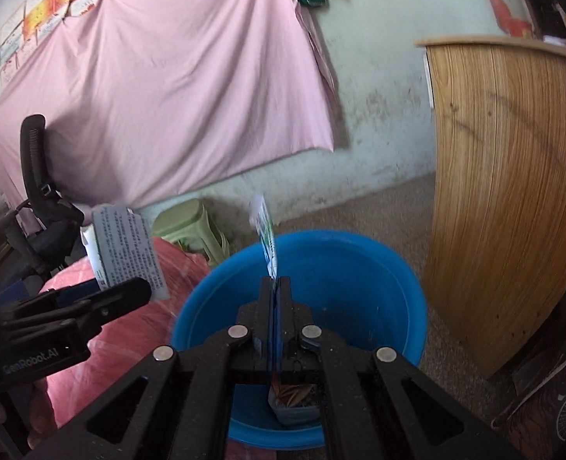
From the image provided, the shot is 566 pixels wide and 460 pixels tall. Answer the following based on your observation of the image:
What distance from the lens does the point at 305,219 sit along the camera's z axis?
4.020 ft

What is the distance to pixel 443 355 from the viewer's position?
50.6 cm

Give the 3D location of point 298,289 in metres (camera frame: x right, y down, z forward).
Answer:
(0.025, 0.093, 0.366)

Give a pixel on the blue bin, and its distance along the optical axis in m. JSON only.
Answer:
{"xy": [356, 273], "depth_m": 0.307}

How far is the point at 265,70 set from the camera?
0.823 metres

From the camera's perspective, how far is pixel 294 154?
1.086 metres

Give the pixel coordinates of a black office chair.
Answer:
(41,195)

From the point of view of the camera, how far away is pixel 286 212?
48.68 inches

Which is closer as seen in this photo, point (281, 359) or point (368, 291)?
point (281, 359)

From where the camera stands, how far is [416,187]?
1212 mm

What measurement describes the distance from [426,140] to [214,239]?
4.264ft

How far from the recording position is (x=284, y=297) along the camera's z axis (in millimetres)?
104

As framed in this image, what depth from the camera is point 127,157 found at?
0.875 meters

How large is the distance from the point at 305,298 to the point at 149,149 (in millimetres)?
925

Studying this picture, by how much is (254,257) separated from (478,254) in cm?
46.0

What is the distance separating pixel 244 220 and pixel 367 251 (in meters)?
0.985

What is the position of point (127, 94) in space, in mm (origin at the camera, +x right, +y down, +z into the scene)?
(-669, -584, 743)

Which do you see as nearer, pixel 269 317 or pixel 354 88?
pixel 269 317

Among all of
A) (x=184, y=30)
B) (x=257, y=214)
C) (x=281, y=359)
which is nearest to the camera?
(x=281, y=359)
